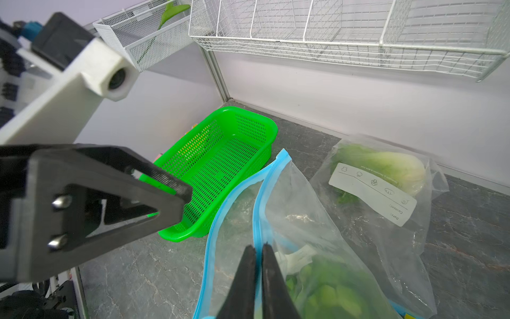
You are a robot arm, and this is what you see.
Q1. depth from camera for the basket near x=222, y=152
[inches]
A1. 24.3 inches

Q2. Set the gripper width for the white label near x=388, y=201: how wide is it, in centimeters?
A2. 5.2 centimeters

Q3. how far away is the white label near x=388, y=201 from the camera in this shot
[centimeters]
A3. 30.3 centimeters

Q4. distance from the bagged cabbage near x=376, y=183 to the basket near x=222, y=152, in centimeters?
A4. 44.9 centimeters

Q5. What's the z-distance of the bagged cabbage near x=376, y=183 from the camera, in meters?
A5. 0.320 meters

